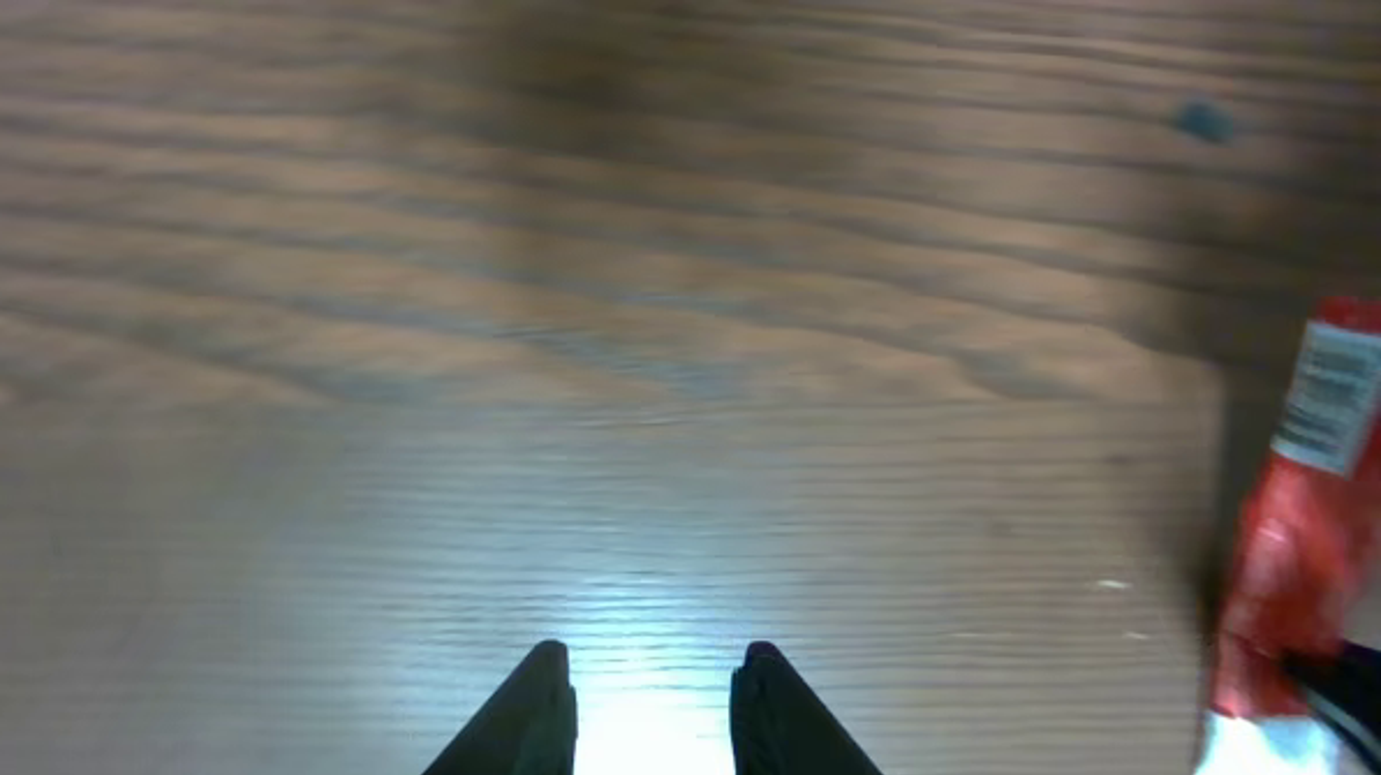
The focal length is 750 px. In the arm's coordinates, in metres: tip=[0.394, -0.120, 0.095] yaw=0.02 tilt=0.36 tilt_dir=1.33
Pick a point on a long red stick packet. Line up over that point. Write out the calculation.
Long red stick packet: pixel (1312, 512)
Going straight down, the gripper lands at: (604, 502)
Offset right in the picture ≈ 0.179 m
Offset up in the picture ≈ 0.000 m
Picture right, in the arm's axes = (cos(yaw), sin(yaw)) = (cos(0.02), sin(0.02)) = (1.000, 0.020)
Picture up, in the arm's axes = (-sin(yaw), cos(yaw)) = (-0.020, 1.000)
Move = offset right × picture right + offset up × picture up = 0.179 × (1.000, 0.020) + 0.000 × (-0.020, 1.000) = (0.179, 0.004) m
Goal = tip + move = (0.394, -0.120) + (0.179, 0.004) = (0.573, -0.116) m
Length of the move = √(0.179² + 0.004²) = 0.179 m
Already lined up (within 0.02 m)? 0.179 ≥ 0.02, so no
